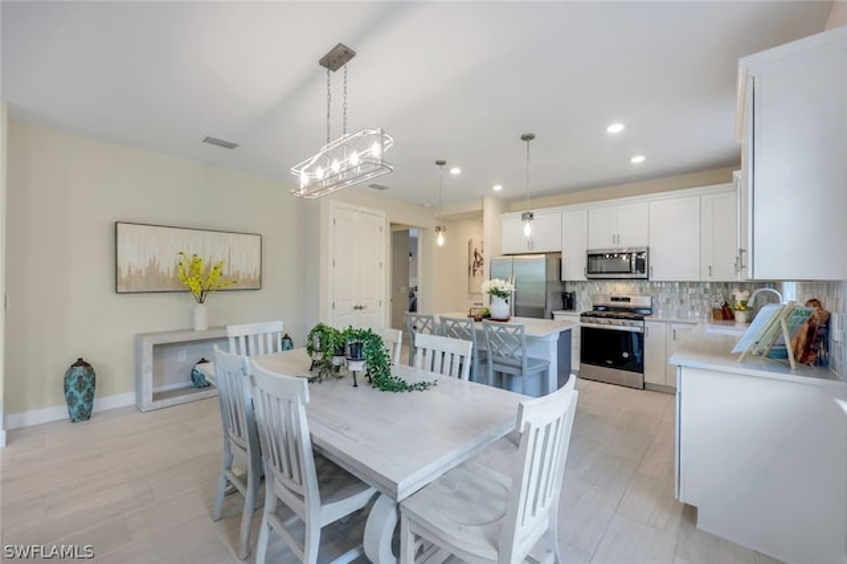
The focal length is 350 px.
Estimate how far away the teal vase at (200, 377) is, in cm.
399.6
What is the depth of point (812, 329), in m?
1.787
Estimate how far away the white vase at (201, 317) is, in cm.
391.8
